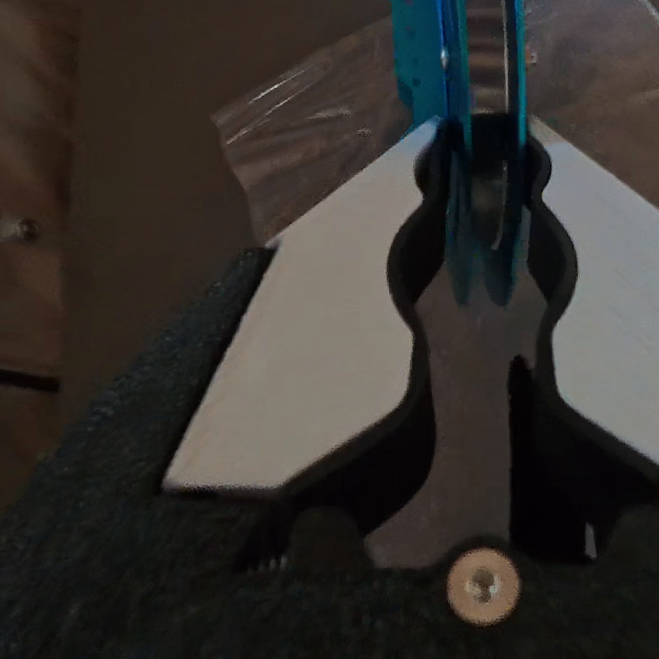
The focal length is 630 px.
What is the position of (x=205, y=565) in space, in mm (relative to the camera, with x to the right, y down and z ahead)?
(-10, 20, 67)

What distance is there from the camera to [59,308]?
0.964 ft

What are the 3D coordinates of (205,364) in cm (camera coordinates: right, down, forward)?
(-1.3, 0.3, 8.5)

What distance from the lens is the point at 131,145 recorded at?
279mm

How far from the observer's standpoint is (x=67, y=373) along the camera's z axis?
0.870ft

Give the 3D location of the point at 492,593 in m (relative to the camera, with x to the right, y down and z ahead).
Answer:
(0.015, 0.022, 0.059)

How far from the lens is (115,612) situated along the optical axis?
66 mm

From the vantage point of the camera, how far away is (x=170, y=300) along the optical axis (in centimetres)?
25.6

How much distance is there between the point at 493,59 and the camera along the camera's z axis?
4.41 inches

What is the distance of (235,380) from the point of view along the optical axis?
0.08 metres

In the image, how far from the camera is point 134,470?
0.08m

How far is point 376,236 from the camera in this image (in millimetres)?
97
